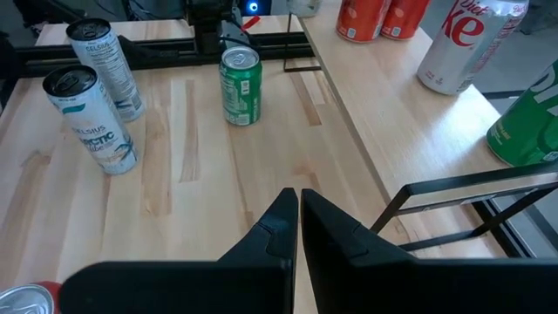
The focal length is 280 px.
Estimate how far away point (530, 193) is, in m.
0.32
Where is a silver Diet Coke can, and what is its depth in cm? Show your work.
Pixel: (481, 22)
Endpoints: (446, 19), (492, 55)
Span in pixels = sqrt((492 - 446)^2 + (55 - 19)^2) = 58 px
Real span ≈ 6.4 cm
Depth = focal length * real span / span in pixels = 280 * 6.4 / 58 = 30.9 cm
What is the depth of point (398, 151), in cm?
29.9
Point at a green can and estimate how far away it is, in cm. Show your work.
Pixel: (241, 64)
Endpoints: (241, 46), (241, 125)
Span in pixels = 125 - 46 = 79 px
Real span ≈ 12.5 cm
Depth = focal length * real span / span in pixels = 280 * 12.5 / 79 = 44.3 cm
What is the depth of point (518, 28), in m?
2.59
